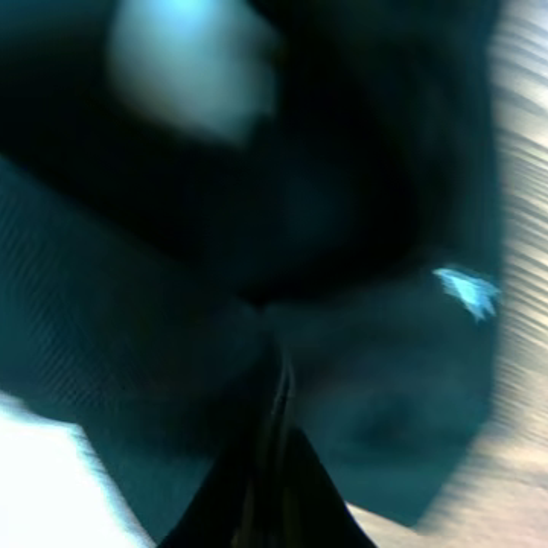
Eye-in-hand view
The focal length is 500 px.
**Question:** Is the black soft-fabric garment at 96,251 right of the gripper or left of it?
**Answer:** left

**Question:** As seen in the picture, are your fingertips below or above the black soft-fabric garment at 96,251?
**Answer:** below

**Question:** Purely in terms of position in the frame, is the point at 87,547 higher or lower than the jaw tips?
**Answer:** lower

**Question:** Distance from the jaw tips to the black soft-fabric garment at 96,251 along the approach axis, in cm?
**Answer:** around 9.1 centimetres

